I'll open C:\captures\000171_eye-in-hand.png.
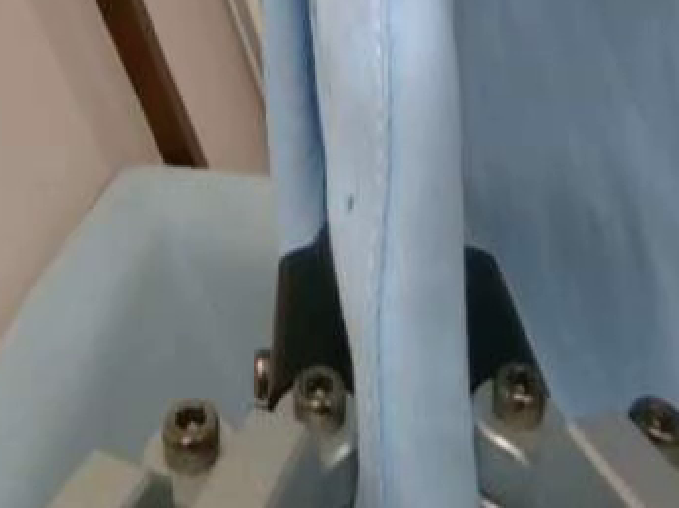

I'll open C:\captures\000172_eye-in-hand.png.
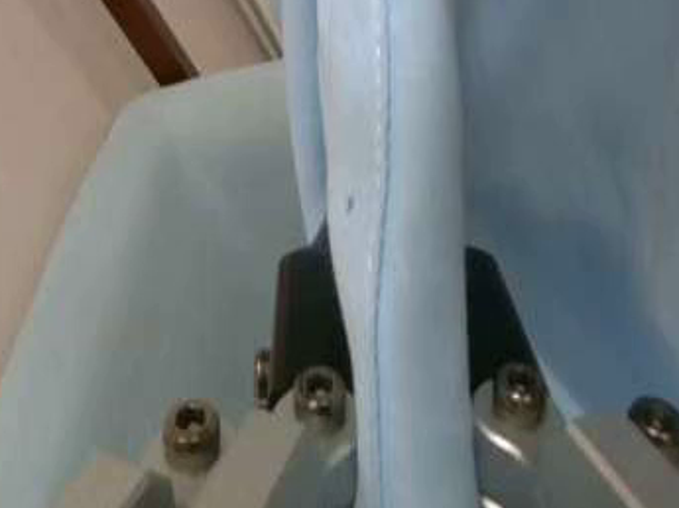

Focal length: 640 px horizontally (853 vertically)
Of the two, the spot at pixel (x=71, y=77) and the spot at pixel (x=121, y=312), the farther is the spot at pixel (x=71, y=77).
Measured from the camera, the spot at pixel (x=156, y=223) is 65.0 cm away.
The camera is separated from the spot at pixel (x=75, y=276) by 59.7 cm.
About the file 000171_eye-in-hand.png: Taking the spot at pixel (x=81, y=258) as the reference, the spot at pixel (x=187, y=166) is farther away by 10.6 cm.
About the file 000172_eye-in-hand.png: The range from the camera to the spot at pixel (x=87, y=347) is 55.8 cm.
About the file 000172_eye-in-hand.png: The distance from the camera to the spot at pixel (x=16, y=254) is 62.5 cm.
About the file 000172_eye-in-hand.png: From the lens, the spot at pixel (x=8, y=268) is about 61.4 cm away.
